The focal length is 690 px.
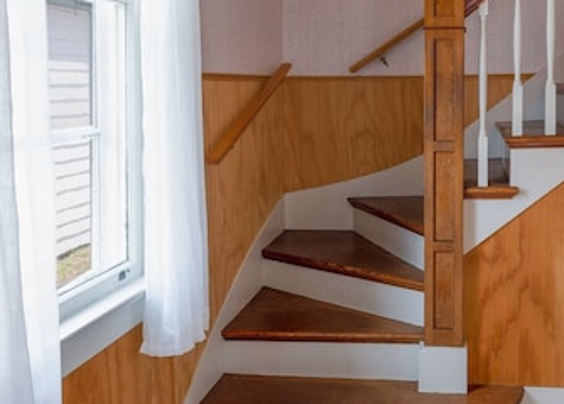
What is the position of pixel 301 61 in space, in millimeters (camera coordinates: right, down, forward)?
(111, -783, 3818)

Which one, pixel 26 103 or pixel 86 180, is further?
pixel 86 180

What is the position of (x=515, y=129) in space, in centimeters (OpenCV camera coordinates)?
(91, -28, 259)

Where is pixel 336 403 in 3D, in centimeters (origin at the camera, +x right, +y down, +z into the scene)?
(21, 75, 264)

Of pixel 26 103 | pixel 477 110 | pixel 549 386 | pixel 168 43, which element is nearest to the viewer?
pixel 26 103

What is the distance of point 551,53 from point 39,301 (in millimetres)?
1994

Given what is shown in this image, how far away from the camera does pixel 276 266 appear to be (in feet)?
11.0

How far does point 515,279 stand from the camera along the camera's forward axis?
2692 millimetres

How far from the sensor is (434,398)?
2.64 meters

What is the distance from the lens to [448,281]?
2.64 metres

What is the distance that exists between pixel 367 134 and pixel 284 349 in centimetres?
139

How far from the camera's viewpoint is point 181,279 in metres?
2.18

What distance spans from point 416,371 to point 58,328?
1588 mm

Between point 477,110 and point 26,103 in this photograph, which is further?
point 477,110

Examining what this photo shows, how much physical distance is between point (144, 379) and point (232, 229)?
33.8 inches

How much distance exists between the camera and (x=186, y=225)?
7.16ft

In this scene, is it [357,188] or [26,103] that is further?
[357,188]

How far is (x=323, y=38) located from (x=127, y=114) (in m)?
1.84

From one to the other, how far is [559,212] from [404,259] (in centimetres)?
77

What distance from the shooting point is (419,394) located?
2668mm

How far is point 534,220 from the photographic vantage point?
264 centimetres

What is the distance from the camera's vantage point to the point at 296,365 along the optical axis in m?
2.86

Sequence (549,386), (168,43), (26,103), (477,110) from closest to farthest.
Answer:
(26,103) → (168,43) → (549,386) → (477,110)
